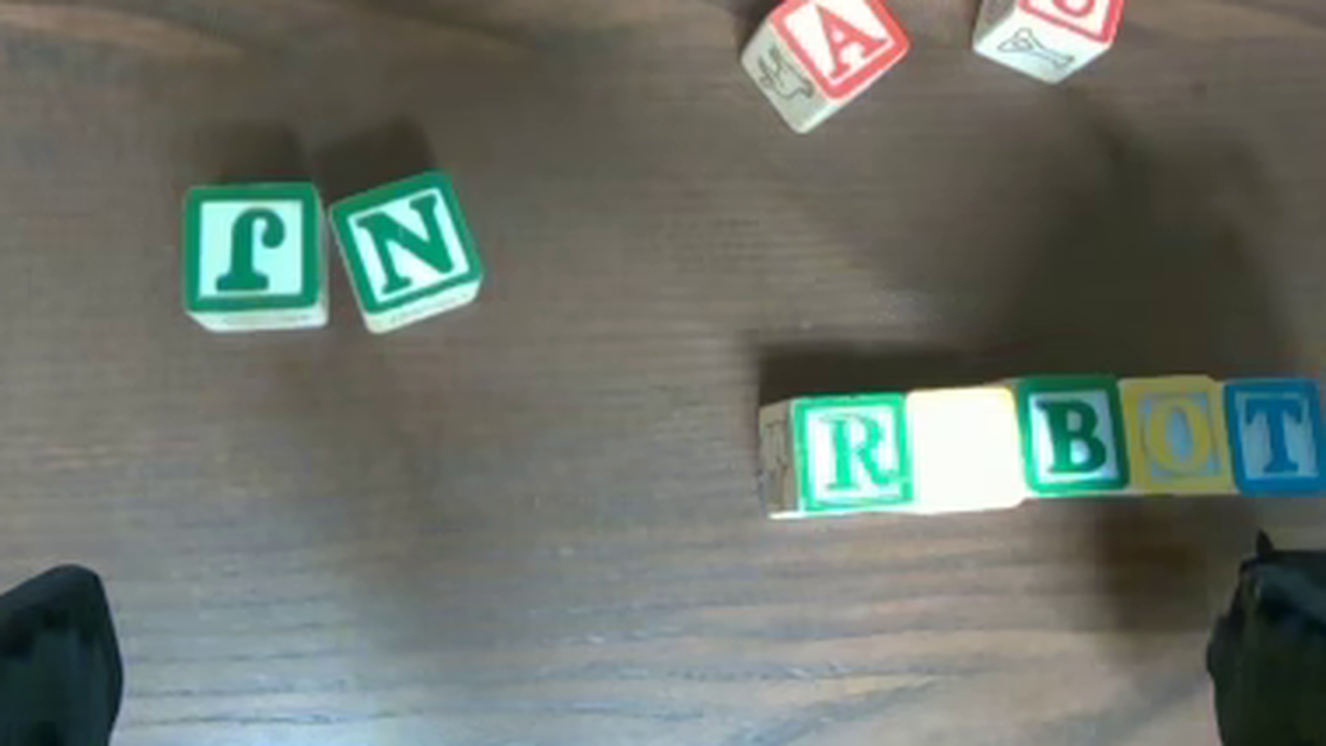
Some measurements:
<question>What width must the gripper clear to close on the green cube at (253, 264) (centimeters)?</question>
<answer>3.1</answer>
